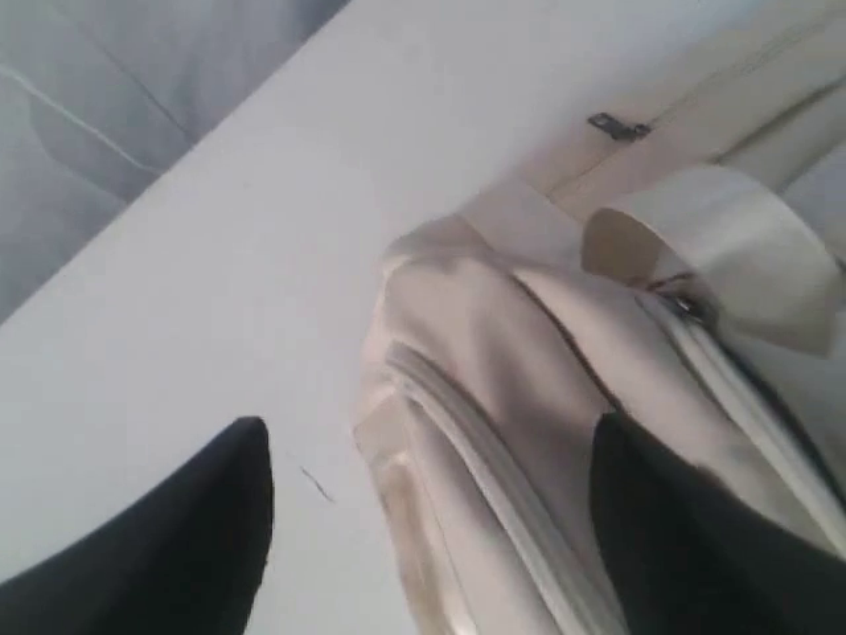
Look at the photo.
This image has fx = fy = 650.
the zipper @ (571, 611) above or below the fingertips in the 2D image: below
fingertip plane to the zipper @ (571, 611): 0.026m
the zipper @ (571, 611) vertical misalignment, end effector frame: 0.063m down
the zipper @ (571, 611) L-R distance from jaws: 0.036m right
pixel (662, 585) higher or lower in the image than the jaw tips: lower
